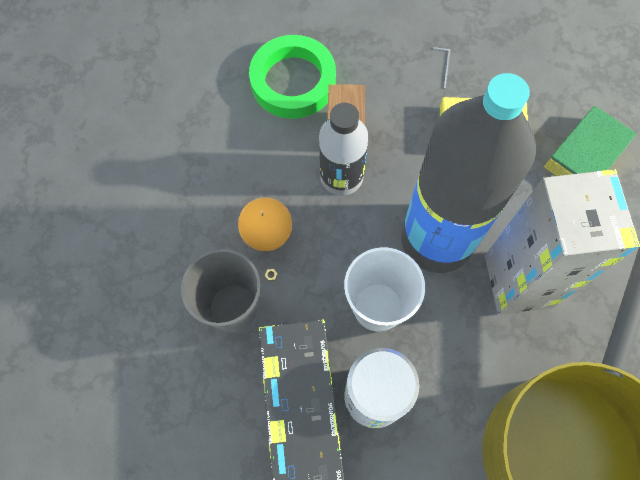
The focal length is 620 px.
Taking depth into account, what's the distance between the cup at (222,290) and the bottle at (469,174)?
approximately 13.3 in
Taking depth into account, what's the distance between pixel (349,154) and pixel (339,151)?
approximately 0.5 in
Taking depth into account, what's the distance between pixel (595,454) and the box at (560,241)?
approximately 11.0 in
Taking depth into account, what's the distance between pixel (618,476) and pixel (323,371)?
approximately 13.0 in
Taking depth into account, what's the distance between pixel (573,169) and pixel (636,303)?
approximately 7.8 in
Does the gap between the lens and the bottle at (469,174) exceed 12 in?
yes
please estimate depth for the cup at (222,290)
approximately 28.4 in
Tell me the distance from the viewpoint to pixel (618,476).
approximately 25.5 in
